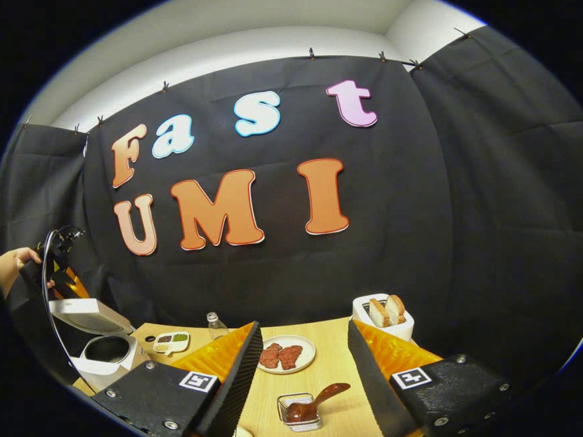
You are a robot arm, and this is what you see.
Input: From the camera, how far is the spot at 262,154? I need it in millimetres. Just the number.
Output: 764
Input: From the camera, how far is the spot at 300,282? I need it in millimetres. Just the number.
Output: 789
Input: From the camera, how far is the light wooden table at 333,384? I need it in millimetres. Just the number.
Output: 371
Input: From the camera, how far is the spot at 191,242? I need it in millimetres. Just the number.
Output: 801
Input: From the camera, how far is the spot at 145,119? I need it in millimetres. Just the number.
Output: 766
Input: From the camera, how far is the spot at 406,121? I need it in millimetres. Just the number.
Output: 735
